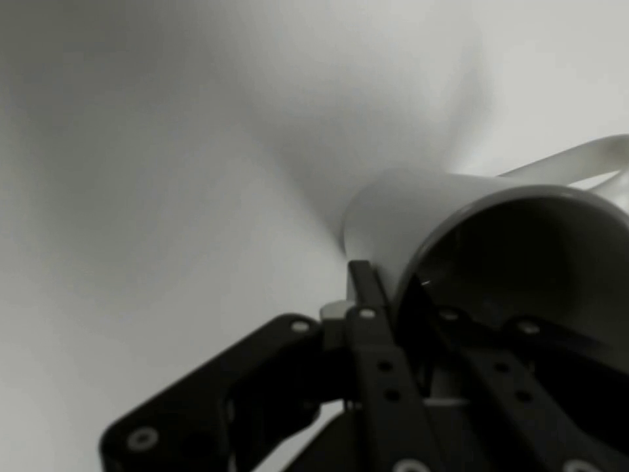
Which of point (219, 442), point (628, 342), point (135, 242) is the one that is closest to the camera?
point (219, 442)

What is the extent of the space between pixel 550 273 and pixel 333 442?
13.7 cm

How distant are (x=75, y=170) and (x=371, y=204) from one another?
0.519 feet

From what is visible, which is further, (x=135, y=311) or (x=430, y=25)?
(x=135, y=311)

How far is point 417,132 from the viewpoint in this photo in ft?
0.844

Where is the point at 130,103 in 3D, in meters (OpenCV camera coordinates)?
(-0.094, -0.068, 0.244)

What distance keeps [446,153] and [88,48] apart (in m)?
0.191

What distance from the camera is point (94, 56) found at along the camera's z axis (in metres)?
0.236

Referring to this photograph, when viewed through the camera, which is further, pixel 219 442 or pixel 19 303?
pixel 19 303

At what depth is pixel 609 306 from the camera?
6.54 inches

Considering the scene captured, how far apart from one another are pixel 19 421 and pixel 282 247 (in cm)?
19.8

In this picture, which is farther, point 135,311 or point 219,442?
point 135,311

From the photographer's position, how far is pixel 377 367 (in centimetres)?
9.9

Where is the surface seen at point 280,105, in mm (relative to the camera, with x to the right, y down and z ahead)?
(-18, -67, 249)

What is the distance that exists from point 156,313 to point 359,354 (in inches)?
7.92

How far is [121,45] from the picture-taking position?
0.773 feet

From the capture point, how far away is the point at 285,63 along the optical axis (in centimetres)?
24.4

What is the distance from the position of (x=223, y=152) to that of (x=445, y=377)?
0.580 ft

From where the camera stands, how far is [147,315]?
276mm

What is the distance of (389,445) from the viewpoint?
2.95 inches

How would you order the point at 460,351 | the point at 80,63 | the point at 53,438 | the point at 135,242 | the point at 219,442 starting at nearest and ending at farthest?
1. the point at 219,442
2. the point at 460,351
3. the point at 80,63
4. the point at 135,242
5. the point at 53,438

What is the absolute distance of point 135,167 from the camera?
25.3cm

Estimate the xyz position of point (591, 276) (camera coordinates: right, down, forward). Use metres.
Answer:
(0.096, 0.014, 0.171)
